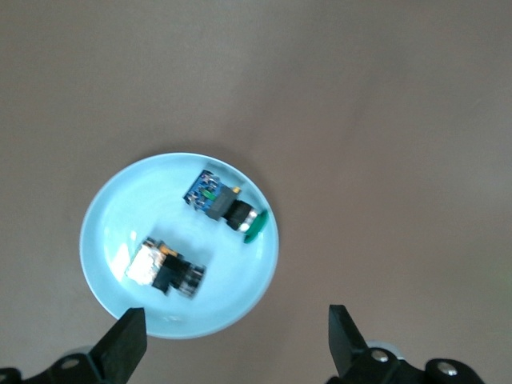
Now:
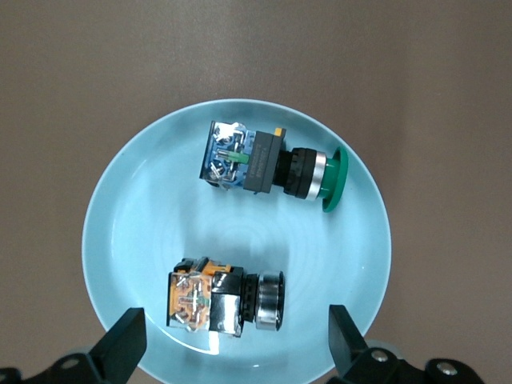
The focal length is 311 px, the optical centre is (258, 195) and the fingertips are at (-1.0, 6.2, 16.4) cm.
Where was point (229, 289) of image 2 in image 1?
[170, 265]
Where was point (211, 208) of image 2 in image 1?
[178, 213]
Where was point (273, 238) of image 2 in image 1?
[208, 244]
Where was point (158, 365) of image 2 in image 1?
[107, 298]
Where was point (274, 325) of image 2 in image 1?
[188, 295]
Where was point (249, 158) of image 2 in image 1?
[214, 198]
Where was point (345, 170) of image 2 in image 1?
[263, 225]
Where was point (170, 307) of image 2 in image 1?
[131, 264]
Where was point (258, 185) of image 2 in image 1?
[214, 215]
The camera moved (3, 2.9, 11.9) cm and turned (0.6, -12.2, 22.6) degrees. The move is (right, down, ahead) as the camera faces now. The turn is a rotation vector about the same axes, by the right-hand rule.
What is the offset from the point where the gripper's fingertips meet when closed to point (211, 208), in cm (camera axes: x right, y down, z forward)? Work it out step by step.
In image 1: (178, 213)
Lens distortion: small
Corrected for the turn = (178, 213) rotated by (-0.6, 12.2, -22.6) degrees = (257, 232)
Shift in x = 257 - 211 = 46 px
Pixels from centre = 257 - 258 = -1 px
Depth = (focal length * move right - pixels from centre * move ahead) / shift = (311 * 3 - (-1) * 11.9) / 46 = (933 - (-11.9)) / 46 = 944.9 / 46 = 20.5 cm
Right of the camera = (x - centre x) * depth / focal length = (211 - 258) * 20.5 / 311 = -3.1 cm
Down from the camera = (y - centre y) * depth / focal length = (208 - 195) * 20.5 / 311 = 0.9 cm
Offset = (right, down, depth) - fingertips = (-3.1, 0.9, 20.5) - (-1.0, 6.2, 16.4) = (-2.1, -5.3, 4.1) cm
Would closing now pinch that exact spot? no
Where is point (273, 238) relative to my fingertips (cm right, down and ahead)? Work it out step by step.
In image 1: (208, 244)
Lens distortion: small
Corrected for the turn = (208, 244) rotated by (-0.6, 12.2, -22.6) degrees = (296, 250)
Shift in x = 296 - 273 = 23 px
Pixels from centre = 296 - 258 = 38 px
Depth = (focal length * move right - pixels from centre * move ahead) / shift = (311 * 3 - 38 * 11.9) / 23 = (933 - 452.2) / 23 = 480.8 / 23 = 20.9 cm
Right of the camera = (x - centre x) * depth / focal length = (273 - 258) * 20.9 / 311 = 1.0 cm
Down from the camera = (y - centre y) * depth / focal length = (238 - 195) * 20.9 / 311 = 2.9 cm
Offset = (right, down, depth) - fingertips = (1.0, 2.9, 20.9) - (-1.0, 6.2, 16.4) = (2.0, -3.3, 4.5) cm
Would closing now pinch that exact spot? no
